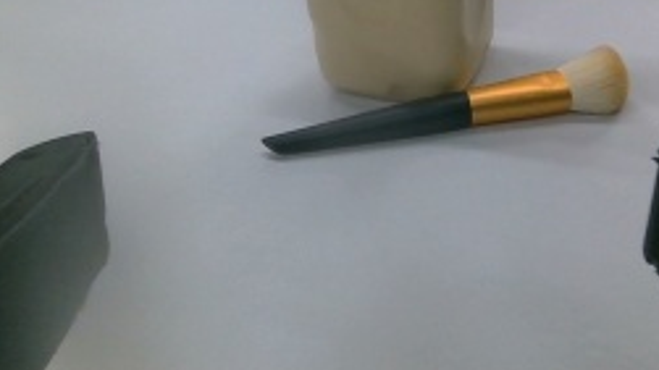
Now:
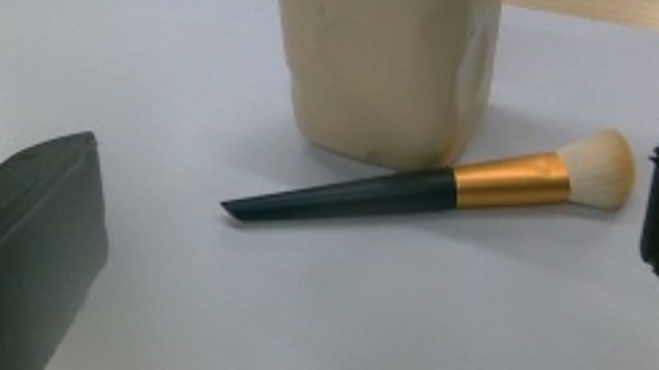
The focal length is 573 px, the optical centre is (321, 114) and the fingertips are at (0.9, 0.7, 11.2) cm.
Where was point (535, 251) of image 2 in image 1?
[545, 151]
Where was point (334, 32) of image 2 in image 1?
out of view
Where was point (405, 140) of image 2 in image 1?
[421, 70]
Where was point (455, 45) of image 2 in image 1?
out of view
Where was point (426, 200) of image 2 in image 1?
[444, 119]
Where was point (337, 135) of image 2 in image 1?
[360, 74]
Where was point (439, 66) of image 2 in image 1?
out of view
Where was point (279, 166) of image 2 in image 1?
[309, 110]
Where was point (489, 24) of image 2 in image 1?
out of view
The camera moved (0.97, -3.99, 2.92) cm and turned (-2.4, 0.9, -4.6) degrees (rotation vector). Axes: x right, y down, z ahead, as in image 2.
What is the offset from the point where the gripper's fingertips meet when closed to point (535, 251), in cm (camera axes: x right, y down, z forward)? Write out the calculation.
Match in image 1: (545, 151)
Lens distortion: small
Corrected for the turn = (545, 151) rotated by (2.4, -0.9, 4.6) degrees = (531, 144)
Parallax in y = 144 - 251 = -107 px
Pixels from centre = 144 - 114 = 30 px
Depth = (focal length * move down - pixels from centre * move ahead) / parallax = (573 * (-3.99) - 30 * 2.92) / (-107) = (-2286.27 - 87.6) / (-107) = -2373.87 / (-107) = 22.2 cm
Right of the camera = (x - centre x) * depth / focal length = (535 - 321) * 22.2 / 573 = 8.3 cm
Down from the camera = (y - centre y) * depth / focal length = (251 - 114) * 22.2 / 573 = 5.3 cm
From the fingertips = (right, down, depth) - fingertips = (8.3, 5.3, 22.2) - (0.9, 0.7, 11.2) = (7.4, 4.6, 11.0) cm
Between the fingers? no
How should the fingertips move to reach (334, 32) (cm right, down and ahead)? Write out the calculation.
Match in image 1: out of view, so can't triangulate
Estimated depth ≈ 22.8 cm
Right of the camera = (x - centre x) * depth / focal length = (334 - 321) * 22.8 / 573 = 0.5 cm
Down from the camera = (y - centre y) * depth / focal length = (32 - 114) * 22.8 / 573 = -3.3 cm
From the fingertips = (right, down, depth) - fingertips = (0.5, -3.3, 22.8) - (0.9, 0.7, 11.2) = (-0.4, -4.0, 11.6) cm
Between the fingers? no
